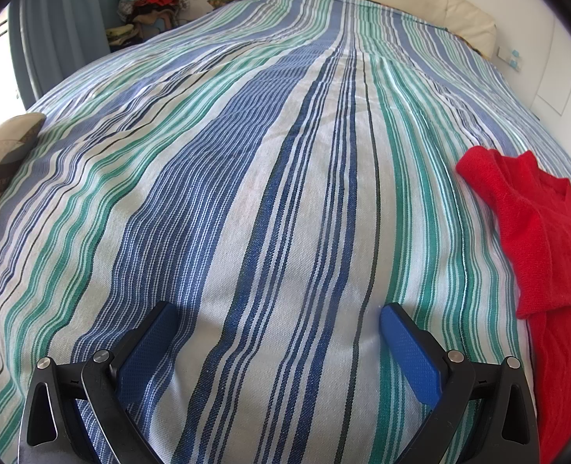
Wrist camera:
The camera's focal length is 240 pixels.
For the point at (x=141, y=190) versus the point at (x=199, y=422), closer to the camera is the point at (x=199, y=422).
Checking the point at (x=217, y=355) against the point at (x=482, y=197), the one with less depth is the point at (x=217, y=355).
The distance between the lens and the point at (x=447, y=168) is 14.4 cm.
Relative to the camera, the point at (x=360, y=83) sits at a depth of 23.1 cm.
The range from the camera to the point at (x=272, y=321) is 8.1 cm.
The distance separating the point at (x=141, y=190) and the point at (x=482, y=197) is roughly 22.0 cm.
